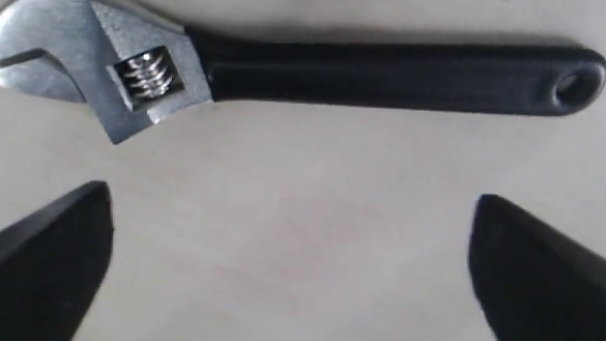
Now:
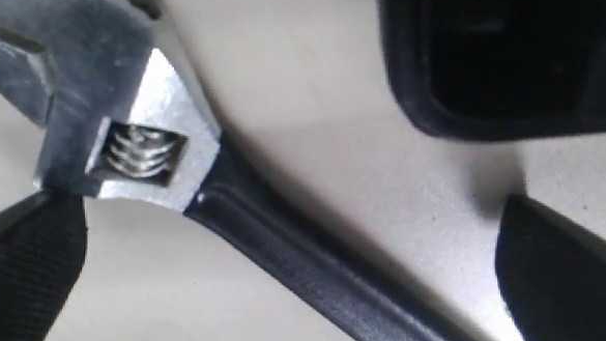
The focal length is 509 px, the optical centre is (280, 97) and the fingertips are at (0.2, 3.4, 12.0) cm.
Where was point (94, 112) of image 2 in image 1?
[99, 68]
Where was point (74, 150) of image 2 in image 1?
[112, 102]
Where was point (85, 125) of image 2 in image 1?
[102, 81]
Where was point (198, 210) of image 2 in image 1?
[220, 91]
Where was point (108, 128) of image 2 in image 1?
[116, 72]
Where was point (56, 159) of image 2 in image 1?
[108, 116]
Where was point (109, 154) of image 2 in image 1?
[133, 91]
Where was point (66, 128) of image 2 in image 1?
[95, 90]
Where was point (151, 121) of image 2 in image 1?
[135, 49]
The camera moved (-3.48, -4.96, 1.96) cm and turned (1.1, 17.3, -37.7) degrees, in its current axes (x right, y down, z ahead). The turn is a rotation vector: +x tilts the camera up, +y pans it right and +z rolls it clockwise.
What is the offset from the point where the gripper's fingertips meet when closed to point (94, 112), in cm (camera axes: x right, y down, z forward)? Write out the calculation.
In image 1: (99, 68)
Lens distortion: small
With the camera's turn undone = (99, 68) rotated by (-1.1, -17.3, 37.7) degrees = (-22, -101)
Disparity in y = -101 − 112 = -213 px
Pixels from centre = -101 − 97 = -198 px
Depth = (focal length × move down − pixels from centre × move ahead) / disparity = (509 × (-4.96) − (-198) × 1.96) / (-213) = (-2524.64 − (-388.08)) / (-213) = -2136.56 / (-213) = 10.0 cm
Right of the camera = (x − centre x) × depth / focal length = (94 − 280) × 10.0 / 509 = -3.7 cm
Down from the camera = (y − centre y) × depth / focal length = (112 − 97) × 10.0 / 509 = 0.3 cm
Offset = (right, down, depth) − fingertips = (-3.7, 0.3, 10.0) − (0.2, 3.4, 12.0) = (-3.9, -3.1, -2.0) cm
Between the fingers? no
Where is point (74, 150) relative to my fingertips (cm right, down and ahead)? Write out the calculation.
In image 1: (112, 102)
Lens distortion: small
With the camera's turn undone = (112, 102) rotated by (-1.1, -17.3, 37.7) degrees = (-35, -61)
Disparity in y = -61 − 150 = -211 px
Pixels from centre = -61 − 97 = -158 px
Depth = (focal length × move down − pixels from centre × move ahead) / disparity = (509 × (-4.96) − (-158) × 1.96) / (-211) = (-2524.64 − (-309.68)) / (-211) = -2214.96 / (-211) = 10.5 cm
Right of the camera = (x − centre x) × depth / focal length = (74 − 280) × 10.5 / 509 = -4.2 cm
Down from the camera = (y − centre y) × depth / focal length = (150 − 97) × 10.5 / 509 = 1.1 cm
Offset = (right, down, depth) − fingertips = (-4.2, 1.1, 10.5) − (0.2, 3.4, 12.0) = (-4.4, -2.3, -1.5) cm
Between the fingers? no
